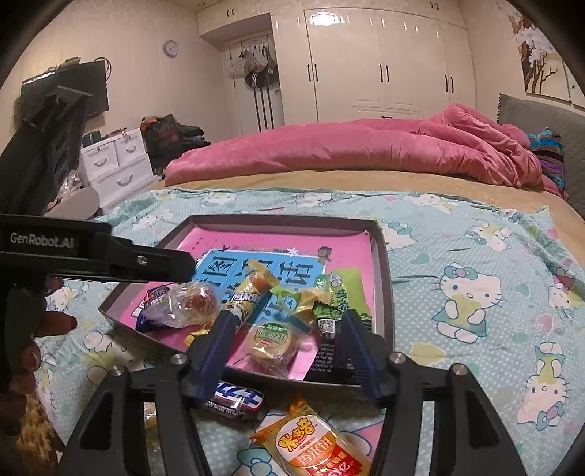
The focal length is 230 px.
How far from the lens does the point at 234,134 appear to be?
306.2cm

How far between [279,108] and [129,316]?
130.05 inches

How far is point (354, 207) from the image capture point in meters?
0.392

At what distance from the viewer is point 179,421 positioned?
0.148ft

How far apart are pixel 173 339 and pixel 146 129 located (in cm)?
203.3

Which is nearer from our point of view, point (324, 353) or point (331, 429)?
point (331, 429)

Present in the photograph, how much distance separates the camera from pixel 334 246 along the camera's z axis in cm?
29.4

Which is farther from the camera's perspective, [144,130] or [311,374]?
[144,130]

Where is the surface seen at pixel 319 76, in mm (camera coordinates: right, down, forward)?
(321, -1974, 1876)

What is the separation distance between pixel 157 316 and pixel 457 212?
1.617ft

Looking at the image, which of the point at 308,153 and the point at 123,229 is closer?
the point at 123,229

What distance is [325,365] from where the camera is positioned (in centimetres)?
14.5

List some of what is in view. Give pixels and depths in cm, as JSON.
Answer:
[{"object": "round green-labelled cake", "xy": [272, 338], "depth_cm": 16.3}, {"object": "dark packet", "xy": [325, 329], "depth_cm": 16.0}, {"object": "orange rice-cake pack", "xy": [318, 444], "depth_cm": 9.9}]

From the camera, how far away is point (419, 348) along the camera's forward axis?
16.3cm

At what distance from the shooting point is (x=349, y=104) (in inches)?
79.32

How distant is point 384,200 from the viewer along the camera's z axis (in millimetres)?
396

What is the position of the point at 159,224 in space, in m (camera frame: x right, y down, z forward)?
(-0.277, -0.068, 0.418)

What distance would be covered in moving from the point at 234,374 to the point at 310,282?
134mm
